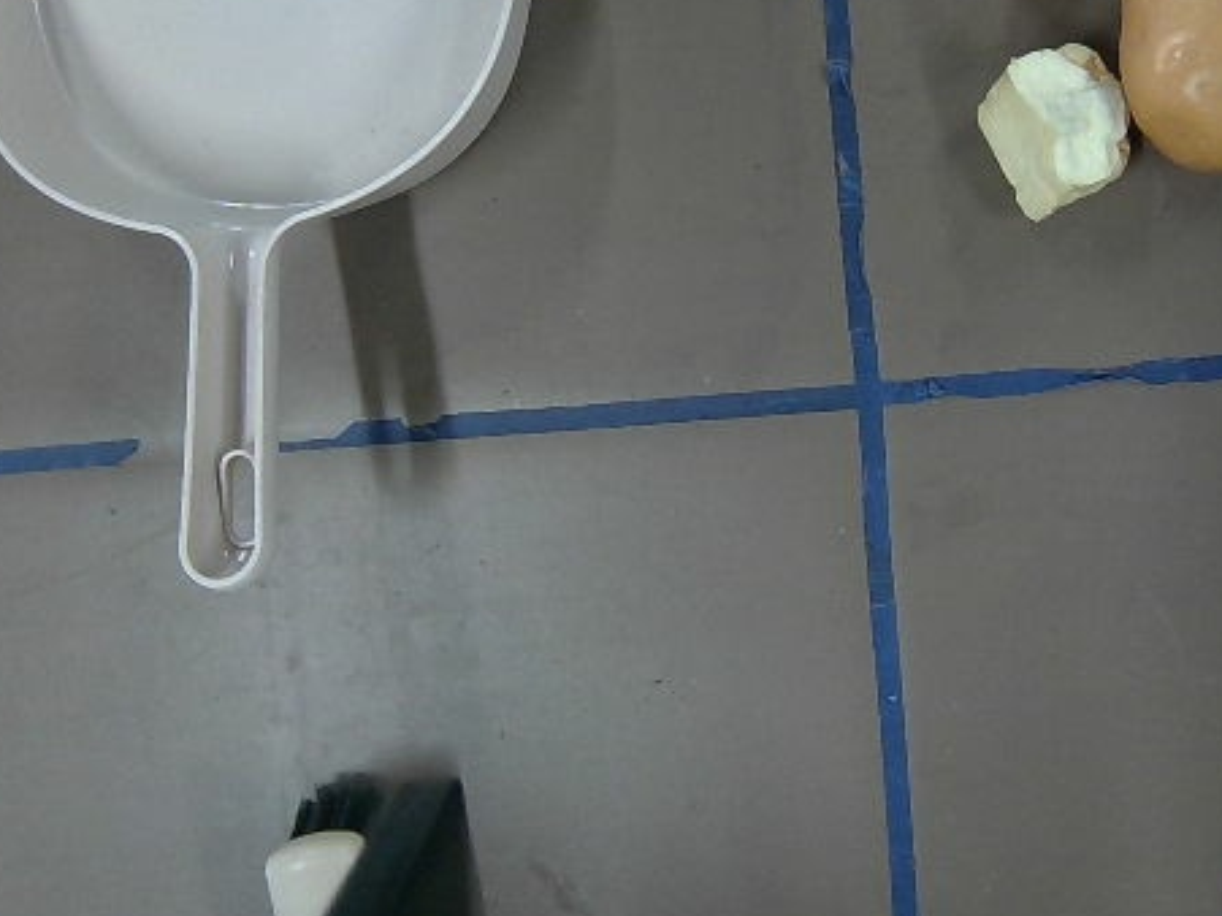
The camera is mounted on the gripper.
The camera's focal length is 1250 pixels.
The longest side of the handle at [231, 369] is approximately 12.9 centimeters.
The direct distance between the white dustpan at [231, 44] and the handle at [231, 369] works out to 14.7 centimeters.
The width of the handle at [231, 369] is 3.1 centimeters.
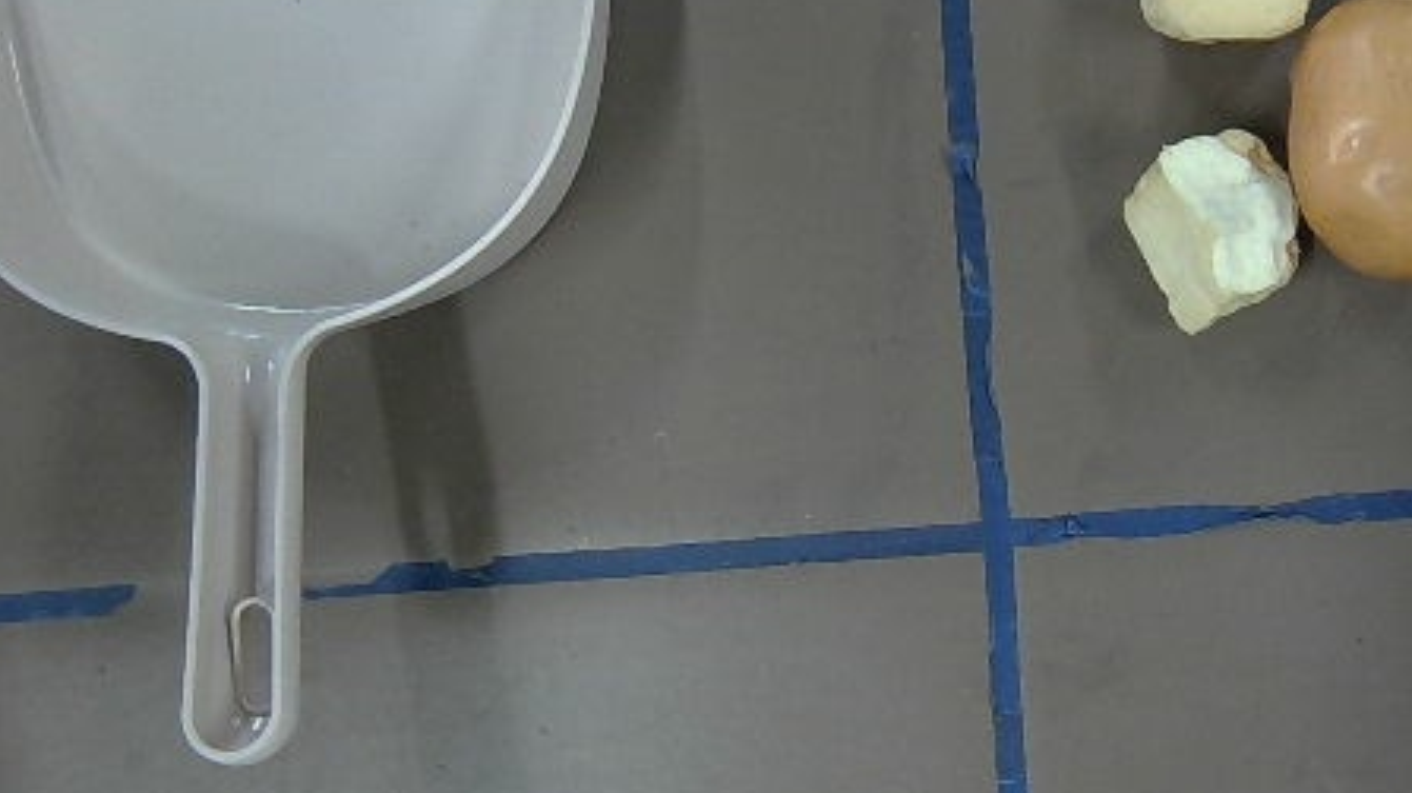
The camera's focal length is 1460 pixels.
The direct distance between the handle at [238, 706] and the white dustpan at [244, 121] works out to 20.8 centimeters.
